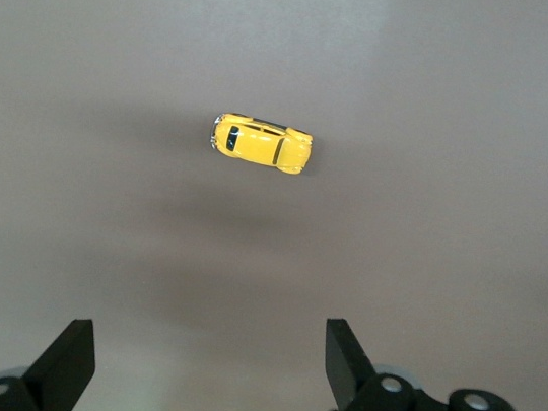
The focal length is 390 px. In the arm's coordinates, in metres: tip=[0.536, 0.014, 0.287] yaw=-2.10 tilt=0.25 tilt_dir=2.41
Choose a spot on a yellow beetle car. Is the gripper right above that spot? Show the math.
Yellow beetle car: pixel (244, 137)
Going straight down, the gripper lands at: (239, 154)
Offset right in the picture: about 0.005 m
Offset up in the picture: about 0.019 m
Picture right, in the arm's axes = (cos(yaw), sin(yaw)) = (cos(-2.10), sin(-2.10)) = (-0.505, -0.863)
Picture up, in the arm's axes = (-sin(yaw), cos(yaw)) = (0.863, -0.505)
Move = offset right * picture right + offset up * picture up = 0.005 * (-0.505, -0.863) + 0.019 * (0.863, -0.505) = (0.014, -0.014) m
Goal = tip + move = (0.536, 0.014) + (0.014, -0.014) = (0.550, 0.000) m
Distance to move = sqrt(0.014^2 + (-0.014)^2) = 0.01980 m
Lined up (within 0.02 m)? 0.01980 < 0.02, so yes
